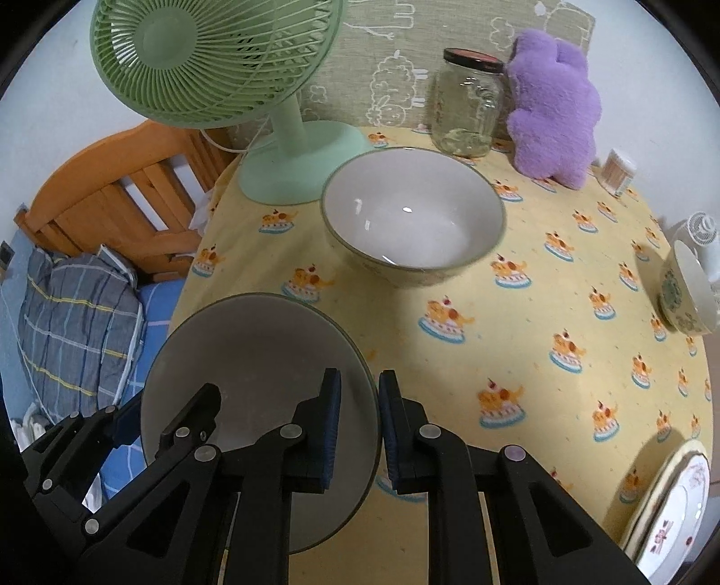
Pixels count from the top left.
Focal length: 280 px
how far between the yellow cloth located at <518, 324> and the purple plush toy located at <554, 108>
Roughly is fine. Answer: That's roughly 0.27 metres.
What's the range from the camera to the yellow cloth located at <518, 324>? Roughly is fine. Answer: 0.20 metres from the camera.
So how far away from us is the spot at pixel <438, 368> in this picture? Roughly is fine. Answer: 0.19 metres from the camera.
